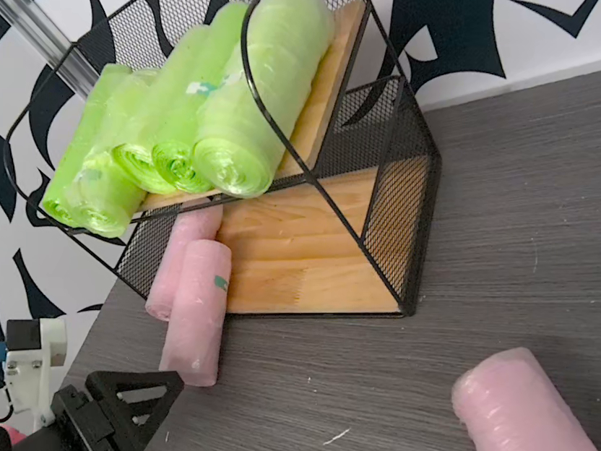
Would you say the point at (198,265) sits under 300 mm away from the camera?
No
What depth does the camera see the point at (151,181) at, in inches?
14.5 in
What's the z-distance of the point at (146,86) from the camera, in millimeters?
394 mm
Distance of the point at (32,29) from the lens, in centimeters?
66.7 cm
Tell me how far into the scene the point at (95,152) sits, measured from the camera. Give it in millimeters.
368 mm
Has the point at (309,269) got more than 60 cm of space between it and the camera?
No
